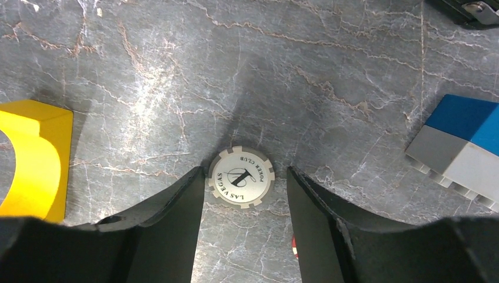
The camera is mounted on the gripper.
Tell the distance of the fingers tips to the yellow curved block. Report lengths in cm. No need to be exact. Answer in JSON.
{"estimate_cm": 11}

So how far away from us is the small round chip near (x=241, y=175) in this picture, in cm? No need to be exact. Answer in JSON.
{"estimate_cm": 15}

